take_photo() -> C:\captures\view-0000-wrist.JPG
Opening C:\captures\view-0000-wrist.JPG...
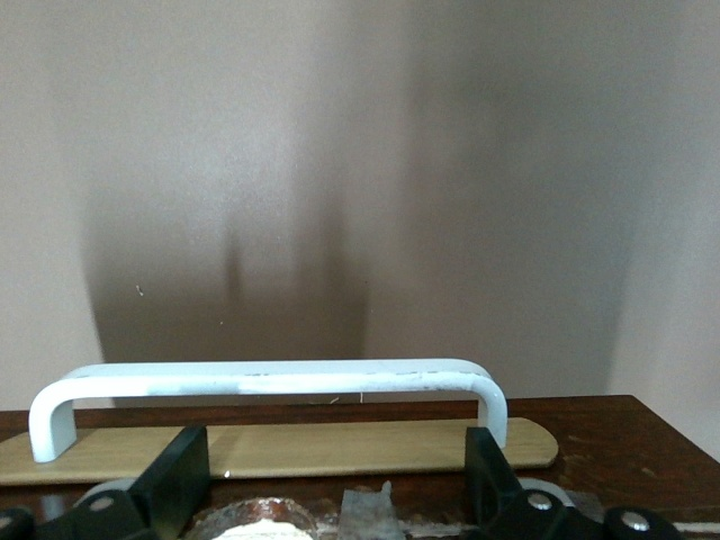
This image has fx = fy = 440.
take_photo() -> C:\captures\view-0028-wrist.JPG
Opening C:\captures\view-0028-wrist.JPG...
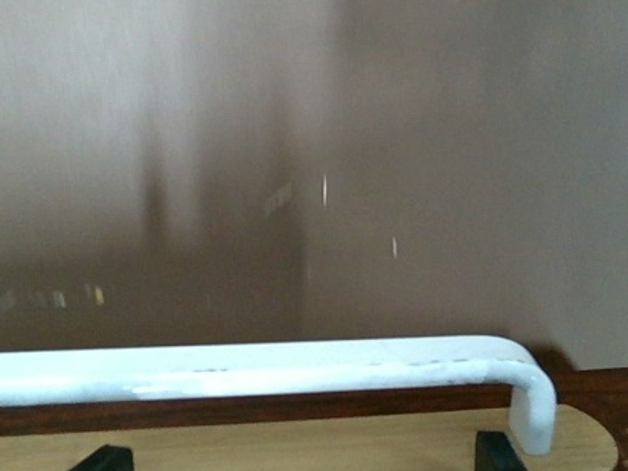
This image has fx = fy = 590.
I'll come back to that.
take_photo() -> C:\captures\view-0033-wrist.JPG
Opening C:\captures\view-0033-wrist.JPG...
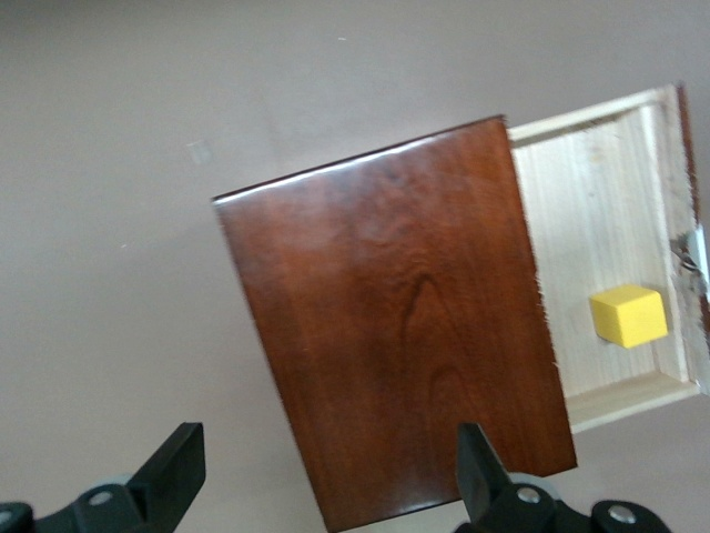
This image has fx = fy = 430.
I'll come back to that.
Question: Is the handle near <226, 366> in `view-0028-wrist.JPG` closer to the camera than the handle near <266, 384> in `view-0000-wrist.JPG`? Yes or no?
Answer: no

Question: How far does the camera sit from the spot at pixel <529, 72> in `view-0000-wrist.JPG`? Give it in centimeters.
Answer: 25.4 cm

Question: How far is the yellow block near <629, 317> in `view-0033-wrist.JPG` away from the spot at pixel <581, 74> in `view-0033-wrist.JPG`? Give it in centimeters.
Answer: 31.8 cm

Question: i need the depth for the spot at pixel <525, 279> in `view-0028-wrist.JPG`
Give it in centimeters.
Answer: 31.3 cm

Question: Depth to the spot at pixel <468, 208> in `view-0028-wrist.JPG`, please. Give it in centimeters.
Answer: 29.4 cm

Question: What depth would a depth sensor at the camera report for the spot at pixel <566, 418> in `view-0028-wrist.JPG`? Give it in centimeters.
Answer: 21.7 cm

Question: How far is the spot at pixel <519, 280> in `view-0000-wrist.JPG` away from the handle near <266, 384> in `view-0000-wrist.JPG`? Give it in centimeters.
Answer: 20.0 cm

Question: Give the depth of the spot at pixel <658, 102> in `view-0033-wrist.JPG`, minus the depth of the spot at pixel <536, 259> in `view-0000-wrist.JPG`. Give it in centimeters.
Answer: 12.2 cm

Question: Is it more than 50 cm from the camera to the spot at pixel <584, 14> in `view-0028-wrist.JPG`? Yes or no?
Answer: no

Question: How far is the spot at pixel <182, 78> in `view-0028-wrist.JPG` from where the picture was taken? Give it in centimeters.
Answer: 25.9 cm

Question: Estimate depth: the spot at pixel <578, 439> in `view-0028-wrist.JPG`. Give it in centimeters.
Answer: 20.7 cm

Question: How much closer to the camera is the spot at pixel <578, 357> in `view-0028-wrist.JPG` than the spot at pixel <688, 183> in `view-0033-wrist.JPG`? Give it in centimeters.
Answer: 7.6 cm

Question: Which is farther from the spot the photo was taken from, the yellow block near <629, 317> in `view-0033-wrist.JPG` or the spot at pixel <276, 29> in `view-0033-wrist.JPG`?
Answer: the spot at pixel <276, 29> in `view-0033-wrist.JPG`

